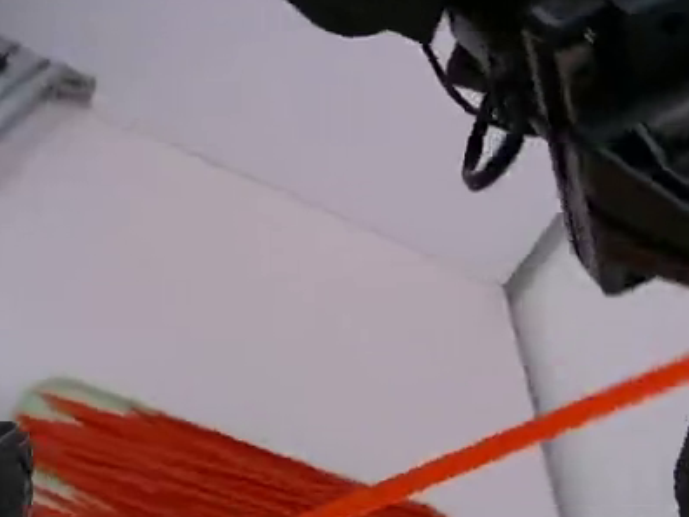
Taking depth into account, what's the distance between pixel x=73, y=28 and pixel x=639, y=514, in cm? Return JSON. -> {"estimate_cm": 79.2}
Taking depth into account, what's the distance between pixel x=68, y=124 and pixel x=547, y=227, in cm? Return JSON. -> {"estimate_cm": 62.9}
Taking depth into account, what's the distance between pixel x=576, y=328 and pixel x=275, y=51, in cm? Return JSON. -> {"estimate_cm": 49.2}
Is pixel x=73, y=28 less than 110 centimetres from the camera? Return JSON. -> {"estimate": true}
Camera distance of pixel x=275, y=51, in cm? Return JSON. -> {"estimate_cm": 80.2}
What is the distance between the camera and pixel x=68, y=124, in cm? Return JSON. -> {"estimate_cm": 80.1}
